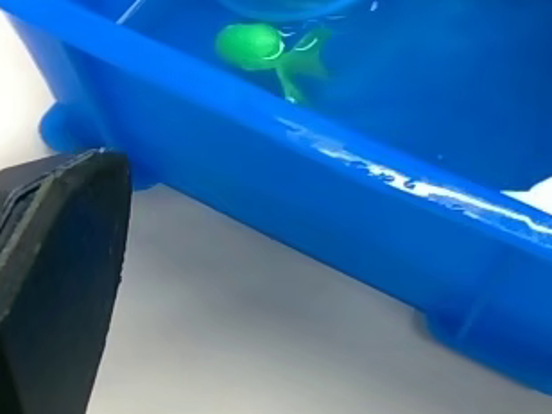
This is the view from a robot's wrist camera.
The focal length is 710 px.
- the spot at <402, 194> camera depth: 141 mm
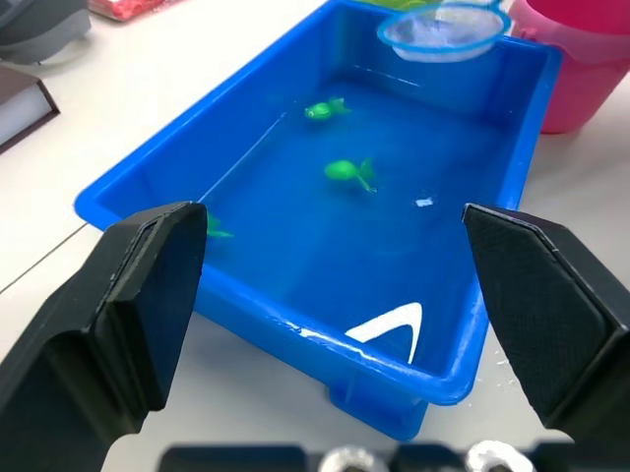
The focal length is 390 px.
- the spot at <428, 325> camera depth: 217 mm
